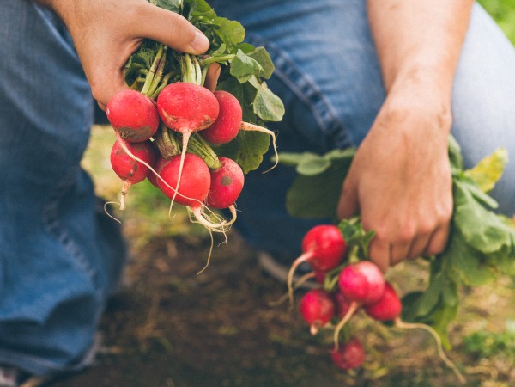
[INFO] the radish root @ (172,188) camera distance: 61.5 cm
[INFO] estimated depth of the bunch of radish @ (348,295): 80.0 cm
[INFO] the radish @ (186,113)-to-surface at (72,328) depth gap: 30.6 cm
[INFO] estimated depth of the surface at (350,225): 81.2 cm
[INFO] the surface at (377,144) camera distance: 78.7 cm
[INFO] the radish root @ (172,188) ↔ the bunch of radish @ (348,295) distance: 25.0 cm
